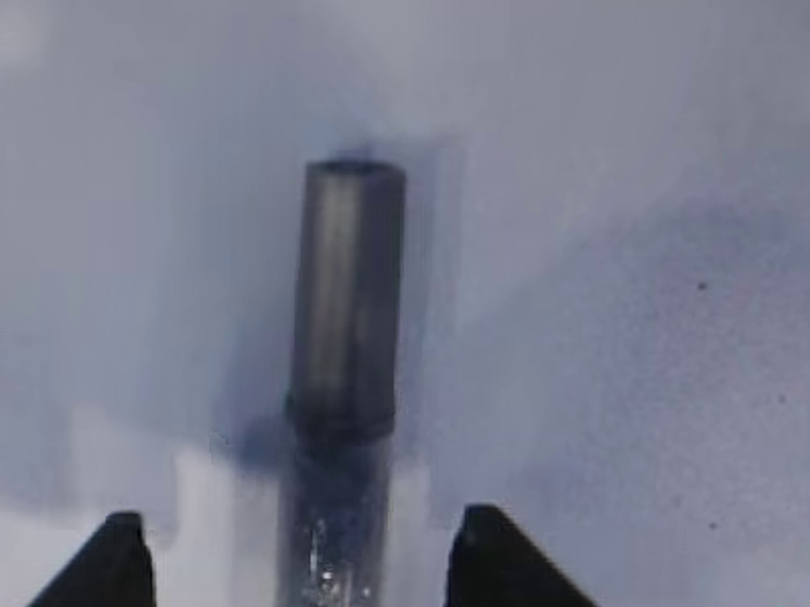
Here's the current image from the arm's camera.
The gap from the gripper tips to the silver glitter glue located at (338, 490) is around 8 mm.
